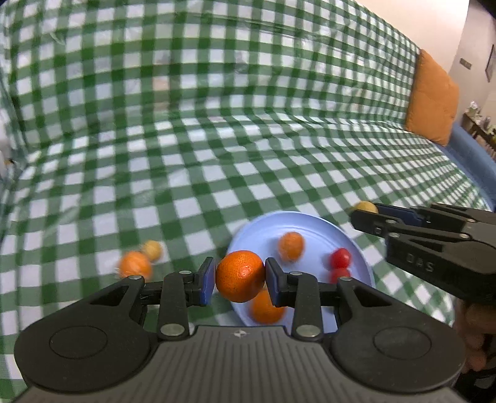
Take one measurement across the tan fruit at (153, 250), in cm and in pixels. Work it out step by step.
Actual size ~ 2.5 cm
Opposite edges: (145, 242), (160, 257)
Size in the image = sqrt((160 - 145)**2 + (257 - 242)**2) = 21 px
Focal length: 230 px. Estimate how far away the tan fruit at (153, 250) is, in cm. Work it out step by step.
Distance = focal length * actual size / size in the image = 230 * 2.5 / 21 = 27.4 cm
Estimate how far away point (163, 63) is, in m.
0.392
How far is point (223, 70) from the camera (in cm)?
46.1
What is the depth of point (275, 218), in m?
0.322
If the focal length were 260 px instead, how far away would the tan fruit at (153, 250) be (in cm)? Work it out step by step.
Distance = focal length * actual size / size in the image = 260 * 2.5 / 21 = 31.0 cm
